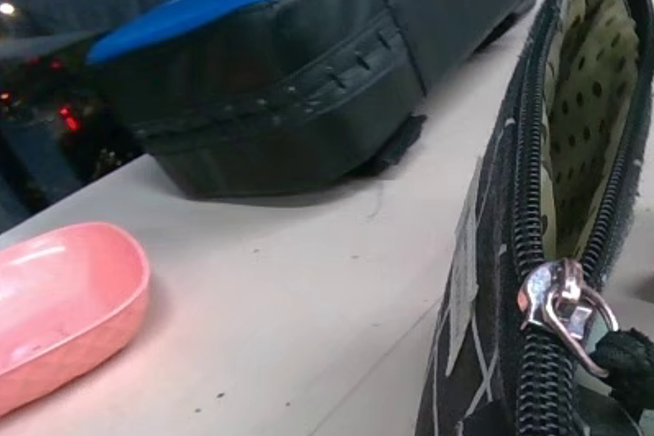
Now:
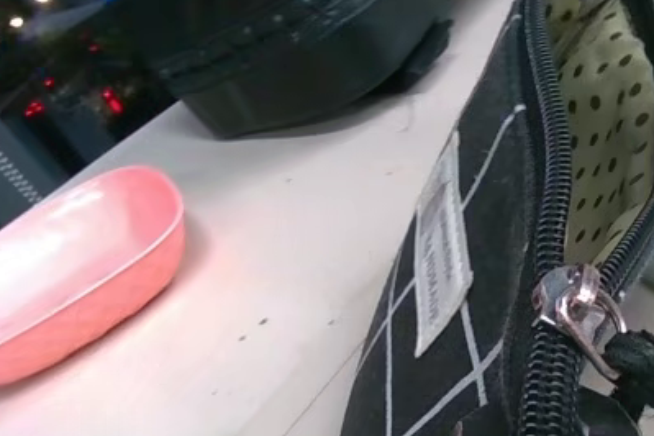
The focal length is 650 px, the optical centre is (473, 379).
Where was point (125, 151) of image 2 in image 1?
[88, 198]
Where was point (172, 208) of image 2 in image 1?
[138, 270]
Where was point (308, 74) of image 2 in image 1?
[284, 153]
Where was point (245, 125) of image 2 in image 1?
[215, 189]
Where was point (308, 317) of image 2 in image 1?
[266, 395]
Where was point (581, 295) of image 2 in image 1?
moved
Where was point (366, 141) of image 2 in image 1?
[334, 221]
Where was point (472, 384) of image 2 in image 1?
moved
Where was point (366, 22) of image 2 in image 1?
[345, 112]
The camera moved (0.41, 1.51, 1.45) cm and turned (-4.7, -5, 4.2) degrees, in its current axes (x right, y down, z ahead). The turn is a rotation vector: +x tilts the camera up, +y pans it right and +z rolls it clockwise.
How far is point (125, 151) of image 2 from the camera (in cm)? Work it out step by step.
Same point in image 1: (88, 198)
Lens distortion: small
Without the rotation = (88, 198) rotated by (4.7, 5, -4.2) degrees = (139, 176)
Shift in y = 176 − 151 = 25 px
Pixels from centre = 176 − 379 = -203 px
Depth = (focal length × move down − pixels from centre × move ahead) / shift = (650 × 1.51 − (-203) × 1.45) / 25 = (981.5 − (-294.35)) / 25 = 1275.85 / 25 = 51.0 cm
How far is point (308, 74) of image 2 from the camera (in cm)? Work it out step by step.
Same point in image 1: (284, 153)
Lens distortion: small
Without the rotation = (284, 153) rotated by (4.7, 5, -4.2) degrees = (321, 110)
Shift in y = 110 − 74 = 36 px
Pixels from centre = 110 − 379 = -269 px
Depth = (focal length × move down − pixels from centre × move ahead) / shift = (650 × 1.51 − (-269) × 1.45) / 36 = (981.5 − (-390.05)) / 36 = 1371.55 / 36 = 38.1 cm
